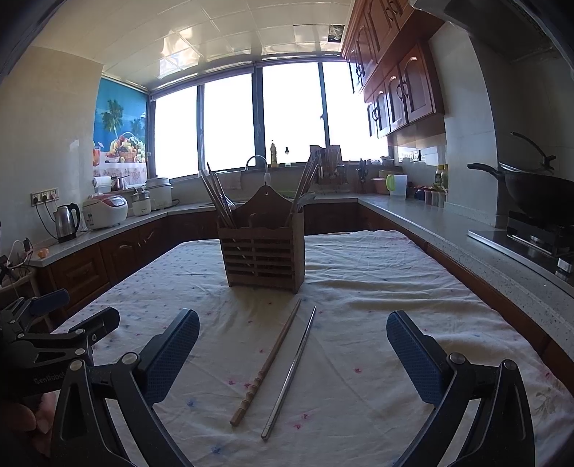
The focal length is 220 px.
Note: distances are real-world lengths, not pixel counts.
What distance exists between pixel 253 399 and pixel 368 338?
157mm

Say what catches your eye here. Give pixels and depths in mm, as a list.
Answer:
- tablecloth (378, 287): 369 mm
- holder (264, 252): 384 mm

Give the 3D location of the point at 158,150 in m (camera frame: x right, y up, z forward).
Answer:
(-1.515, 0.997, 2.209)

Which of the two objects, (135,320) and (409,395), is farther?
(135,320)

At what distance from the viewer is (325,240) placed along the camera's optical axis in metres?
0.67

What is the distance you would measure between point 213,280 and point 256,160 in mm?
1836

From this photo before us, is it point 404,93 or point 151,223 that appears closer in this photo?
point 404,93

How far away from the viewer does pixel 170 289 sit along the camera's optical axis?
0.41 m

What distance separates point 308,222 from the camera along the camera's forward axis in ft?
4.94

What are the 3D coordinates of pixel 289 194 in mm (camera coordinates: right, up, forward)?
(16, 305, 1726)

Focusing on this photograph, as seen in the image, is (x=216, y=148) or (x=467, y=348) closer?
(x=467, y=348)

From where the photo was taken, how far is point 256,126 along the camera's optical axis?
207.0cm

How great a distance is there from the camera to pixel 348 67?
1.69 meters

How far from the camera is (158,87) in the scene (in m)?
1.97

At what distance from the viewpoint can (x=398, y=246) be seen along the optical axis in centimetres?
57.9

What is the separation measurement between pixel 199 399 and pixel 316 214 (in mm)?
1383

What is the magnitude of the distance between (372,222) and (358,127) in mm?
1366

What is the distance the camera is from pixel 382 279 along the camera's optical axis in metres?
0.40
